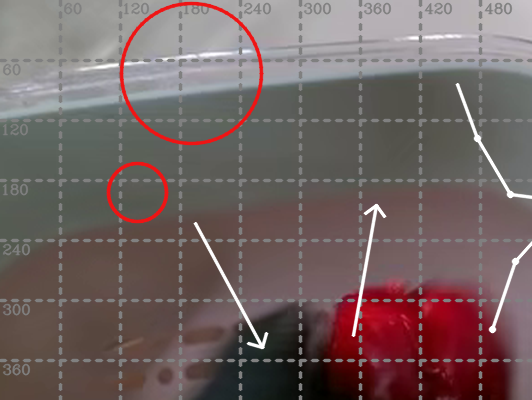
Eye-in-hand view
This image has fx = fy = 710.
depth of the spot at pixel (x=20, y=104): 118 mm
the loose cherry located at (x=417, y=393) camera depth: 78 mm
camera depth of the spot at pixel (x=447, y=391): 78 mm
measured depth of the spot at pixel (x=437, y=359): 80 mm
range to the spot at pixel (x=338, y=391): 83 mm
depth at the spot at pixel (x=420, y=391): 78 mm
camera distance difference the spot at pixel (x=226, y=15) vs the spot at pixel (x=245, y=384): 161 mm
